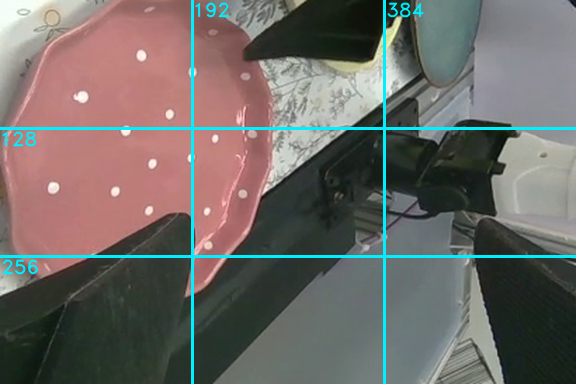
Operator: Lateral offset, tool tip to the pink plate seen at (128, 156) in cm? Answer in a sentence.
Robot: Measured sideways from the fingers, the position of the pink plate seen at (128, 156) is 12.1 cm left.
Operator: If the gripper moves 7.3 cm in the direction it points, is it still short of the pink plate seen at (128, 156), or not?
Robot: Yes.
